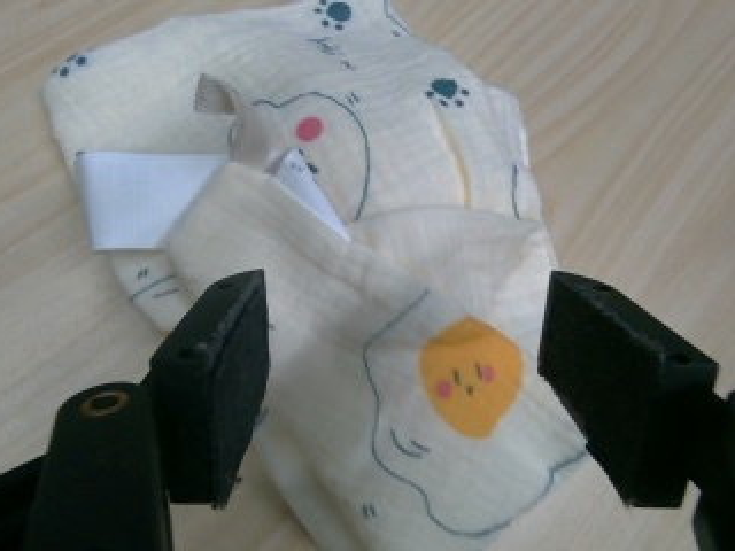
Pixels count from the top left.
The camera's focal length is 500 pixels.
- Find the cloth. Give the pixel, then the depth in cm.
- (370, 242), 14.5 centimetres
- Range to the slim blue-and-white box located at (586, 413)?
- not in the image
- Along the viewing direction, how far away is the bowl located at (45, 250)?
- not in frame
